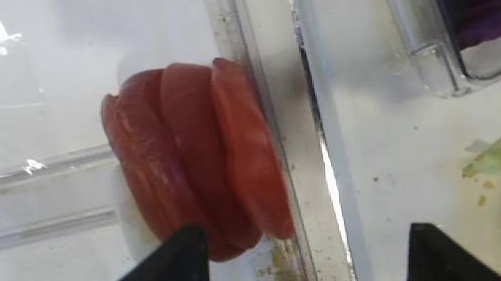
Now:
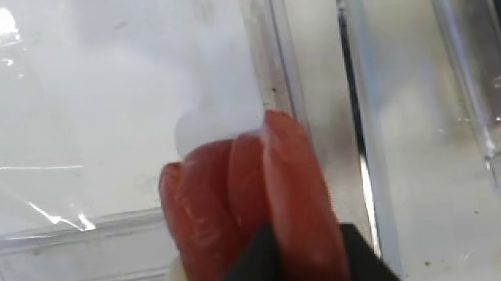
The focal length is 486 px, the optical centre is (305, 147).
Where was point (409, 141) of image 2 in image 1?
[351, 63]
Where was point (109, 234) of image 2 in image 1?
[74, 169]
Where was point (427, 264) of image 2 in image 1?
[375, 180]
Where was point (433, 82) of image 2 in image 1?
[369, 6]
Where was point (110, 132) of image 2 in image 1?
[72, 68]
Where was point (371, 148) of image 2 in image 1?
[317, 71]
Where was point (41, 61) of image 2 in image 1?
[3, 1]
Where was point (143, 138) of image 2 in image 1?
[104, 72]
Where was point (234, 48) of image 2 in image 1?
out of view
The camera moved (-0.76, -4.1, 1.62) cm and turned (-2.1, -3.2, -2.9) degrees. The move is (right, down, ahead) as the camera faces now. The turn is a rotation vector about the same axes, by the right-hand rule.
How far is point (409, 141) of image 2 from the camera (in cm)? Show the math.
Same point in image 1: (351, 63)
Lens distortion: small
With the camera's turn undone = (351, 63) rotated by (2.1, 3.2, 2.9) degrees = (384, 47)
Disparity in y = 47 - 141 = -94 px
Pixels from centre = 47 - 147 = -100 px
Depth = (focal length · move down - pixels from centre · move ahead) / disparity = (486 · (-4.1) - (-100) · 1.62) / (-94) = (-1992.6 - (-162)) / (-94) = -1830.6 / (-94) = 19.5 cm
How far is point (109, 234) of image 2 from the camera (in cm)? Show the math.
Same point in image 1: (74, 169)
Lens distortion: small
With the camera's turn undone = (74, 169) rotated by (2.1, 3.2, 2.9) degrees = (106, 140)
Disparity in y = 140 - 234 = -94 px
Pixels from centre = 140 - 147 = -7 px
Depth = (focal length · move down - pixels from centre · move ahead) / disparity = (486 · (-4.1) - (-7) · 1.62) / (-94) = (-1992.6 - (-11.34)) / (-94) = -1981.26 / (-94) = 21.1 cm
